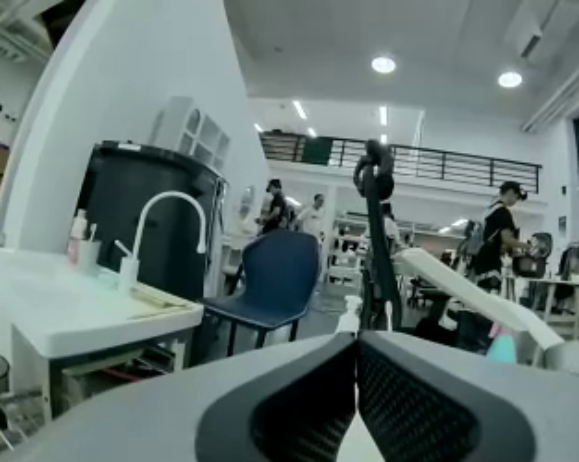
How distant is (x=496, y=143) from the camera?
16.673 feet

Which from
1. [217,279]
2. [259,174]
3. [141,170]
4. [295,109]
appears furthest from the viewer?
[295,109]

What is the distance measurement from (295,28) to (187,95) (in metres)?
3.882

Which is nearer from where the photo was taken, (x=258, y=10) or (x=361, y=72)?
(x=258, y=10)

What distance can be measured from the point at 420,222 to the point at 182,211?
5.401 meters

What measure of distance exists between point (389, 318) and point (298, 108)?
706.4cm

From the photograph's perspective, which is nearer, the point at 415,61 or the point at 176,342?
the point at 176,342

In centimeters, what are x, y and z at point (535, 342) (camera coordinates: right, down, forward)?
(18.3, 9.5, 15.8)

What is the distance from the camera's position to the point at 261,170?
4791 millimetres

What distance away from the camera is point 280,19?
4961mm

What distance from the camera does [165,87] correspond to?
7.915ft

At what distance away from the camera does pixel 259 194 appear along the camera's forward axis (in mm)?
4838

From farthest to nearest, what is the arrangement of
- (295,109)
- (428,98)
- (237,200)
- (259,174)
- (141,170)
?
(295,109) > (428,98) > (259,174) > (237,200) > (141,170)

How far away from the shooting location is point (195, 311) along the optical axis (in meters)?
0.812

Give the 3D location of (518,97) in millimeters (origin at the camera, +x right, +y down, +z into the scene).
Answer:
(5114, -3031, 4482)

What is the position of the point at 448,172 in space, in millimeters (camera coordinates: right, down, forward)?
(3474, -1258, 5370)

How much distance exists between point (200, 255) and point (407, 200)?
5295 mm

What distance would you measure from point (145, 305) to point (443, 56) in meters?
6.354

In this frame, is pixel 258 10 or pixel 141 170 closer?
pixel 141 170

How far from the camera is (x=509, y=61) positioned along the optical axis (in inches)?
151.64

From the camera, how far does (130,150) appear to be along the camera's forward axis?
114.4 centimetres

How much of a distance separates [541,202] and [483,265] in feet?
15.144

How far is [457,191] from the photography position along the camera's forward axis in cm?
524.9
